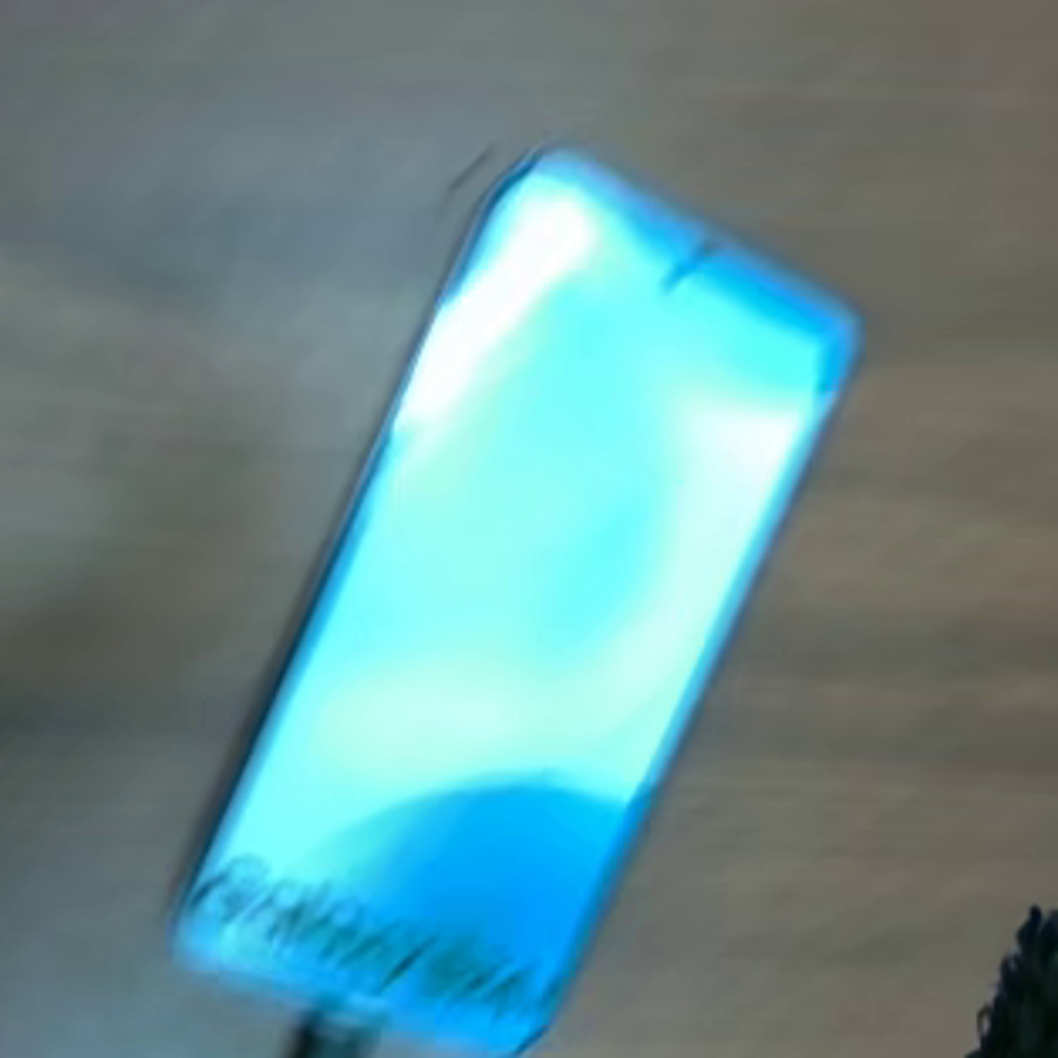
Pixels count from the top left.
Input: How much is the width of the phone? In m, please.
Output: 0.076
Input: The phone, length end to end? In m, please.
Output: 0.164
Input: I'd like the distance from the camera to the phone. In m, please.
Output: 0.200
